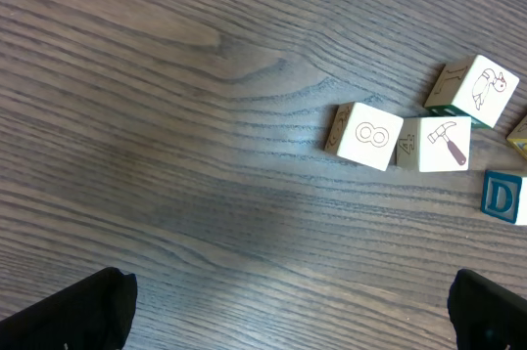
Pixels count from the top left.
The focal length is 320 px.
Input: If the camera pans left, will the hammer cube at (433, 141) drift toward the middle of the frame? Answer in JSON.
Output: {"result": "no"}
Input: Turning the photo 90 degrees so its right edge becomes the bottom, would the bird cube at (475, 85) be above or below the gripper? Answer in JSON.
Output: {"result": "below"}
